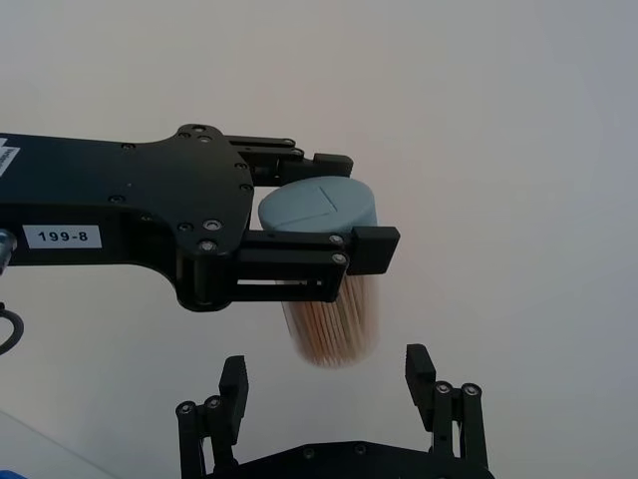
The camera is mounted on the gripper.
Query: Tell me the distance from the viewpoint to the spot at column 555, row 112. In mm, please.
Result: About 343 mm
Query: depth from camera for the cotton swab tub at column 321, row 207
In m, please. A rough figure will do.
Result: About 0.16 m
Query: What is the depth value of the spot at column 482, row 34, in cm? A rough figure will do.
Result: About 36 cm
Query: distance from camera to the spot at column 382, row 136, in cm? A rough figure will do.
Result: About 40 cm
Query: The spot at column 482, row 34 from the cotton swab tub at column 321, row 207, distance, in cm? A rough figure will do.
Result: About 31 cm
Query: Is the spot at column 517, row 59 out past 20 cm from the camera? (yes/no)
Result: Yes
